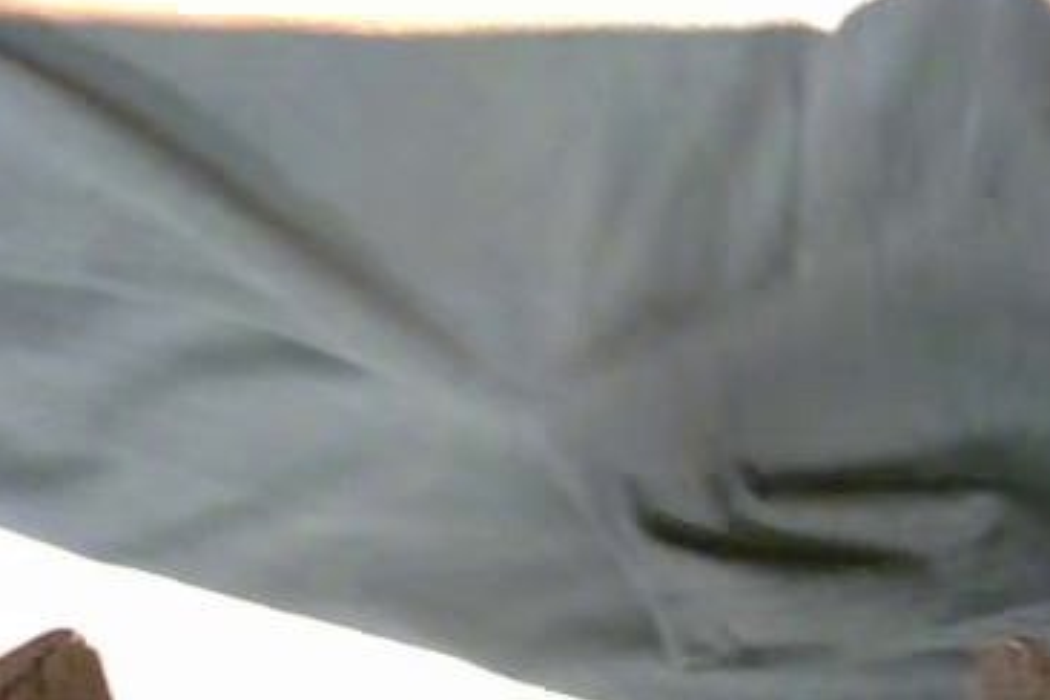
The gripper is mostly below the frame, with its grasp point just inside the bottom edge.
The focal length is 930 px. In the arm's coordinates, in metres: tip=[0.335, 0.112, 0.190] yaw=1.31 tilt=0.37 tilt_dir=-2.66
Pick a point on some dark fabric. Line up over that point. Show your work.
Dark fabric: at (649, 362)
Spot straight below the gripper: (708, 358)
Offset right in the picture ~ -0.018 m
Offset up in the picture ~ -0.002 m
Picture right, in the arm's axes = (cos(yaw), sin(yaw)) = (cos(1.31), sin(1.31)) = (0.258, 0.966)
Picture up, in the arm's axes = (-sin(yaw), cos(yaw)) = (-0.966, 0.258)
Move = offset right * picture right + offset up * picture up = -0.018 * (0.258, 0.966) + (-0.002) * (-0.966, 0.258) = (-0.003, -0.018) m
Target = tip + move = (0.335, 0.112) + (-0.003, -0.018) = (0.332, 0.094) m
Distance to move = sqrt((-0.003)**2 + (-0.018)**2) = 0.018 m
Lined up to begin with (within 0.02 m)? 0.018 < 0.02, so yes
